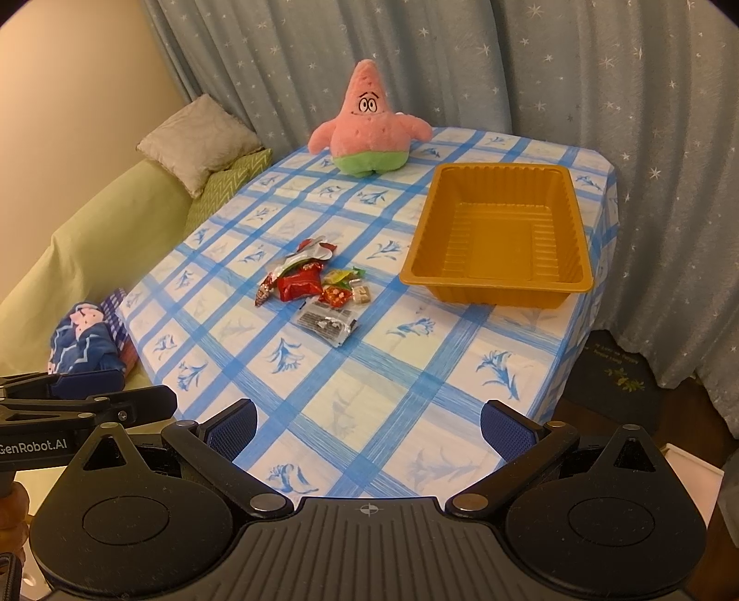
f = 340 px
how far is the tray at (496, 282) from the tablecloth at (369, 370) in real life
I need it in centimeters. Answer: 17.0 centimeters.
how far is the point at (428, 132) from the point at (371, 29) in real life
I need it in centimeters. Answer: 42.3 centimeters.
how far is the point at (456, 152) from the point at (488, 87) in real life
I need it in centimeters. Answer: 19.4 centimeters.
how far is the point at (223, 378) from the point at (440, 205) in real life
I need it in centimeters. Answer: 39.4 centimeters.
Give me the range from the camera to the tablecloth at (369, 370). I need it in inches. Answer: 15.5 inches.
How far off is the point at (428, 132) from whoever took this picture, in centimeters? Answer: 63.6 centimeters.
